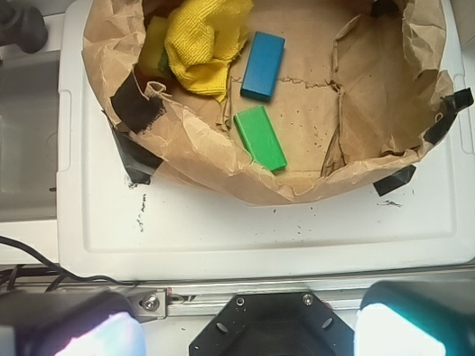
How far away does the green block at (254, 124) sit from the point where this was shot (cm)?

27.1 cm

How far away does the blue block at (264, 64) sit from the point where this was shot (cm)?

27.2 cm

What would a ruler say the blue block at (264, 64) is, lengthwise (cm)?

6.2 cm

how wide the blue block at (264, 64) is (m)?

0.029 m

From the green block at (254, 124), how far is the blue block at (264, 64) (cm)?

5.7 cm

